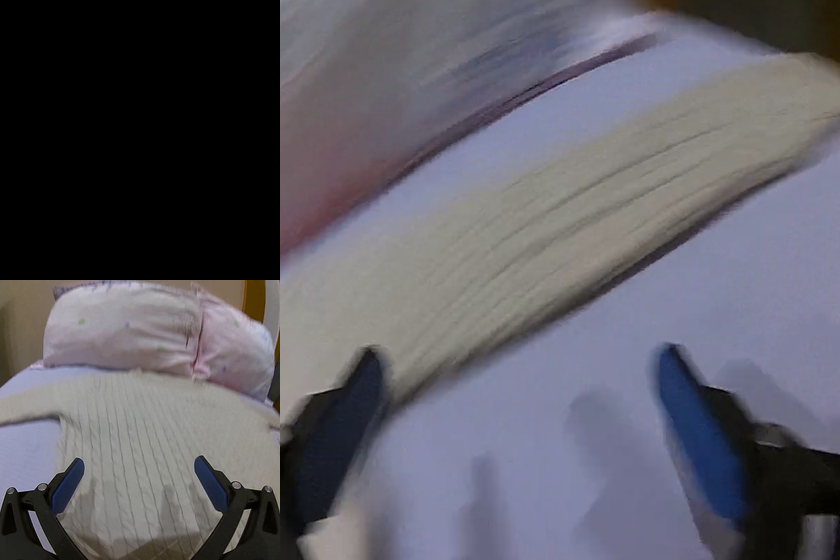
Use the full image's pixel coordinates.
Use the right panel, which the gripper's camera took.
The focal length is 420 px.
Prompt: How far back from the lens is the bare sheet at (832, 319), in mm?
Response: ~135 millimeters

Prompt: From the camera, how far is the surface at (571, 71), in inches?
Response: ~12.4 inches

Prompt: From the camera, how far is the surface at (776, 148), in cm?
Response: ~18.6 centimeters

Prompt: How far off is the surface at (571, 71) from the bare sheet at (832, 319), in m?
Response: ~0.274 meters

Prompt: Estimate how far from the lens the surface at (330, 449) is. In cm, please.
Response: ~8.0 centimeters

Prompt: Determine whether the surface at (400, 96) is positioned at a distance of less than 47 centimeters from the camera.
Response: yes

